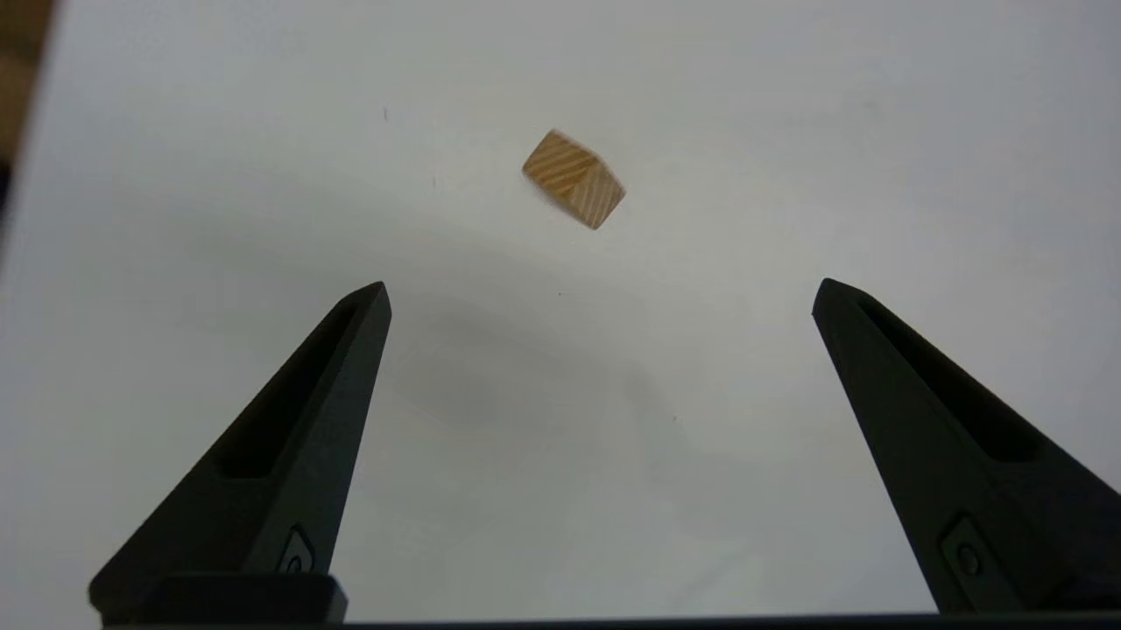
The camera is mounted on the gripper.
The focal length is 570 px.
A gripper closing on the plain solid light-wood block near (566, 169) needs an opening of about 2.8 centimeters.
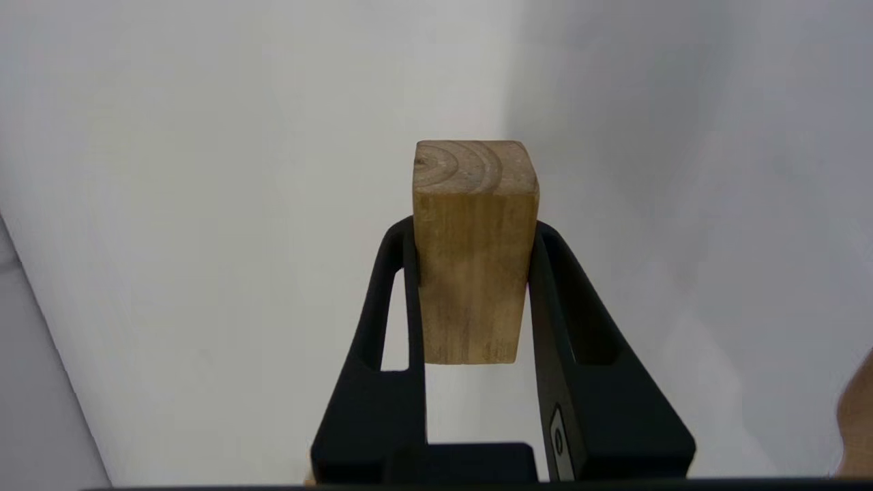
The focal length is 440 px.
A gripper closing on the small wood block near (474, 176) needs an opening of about 2.8 centimeters.
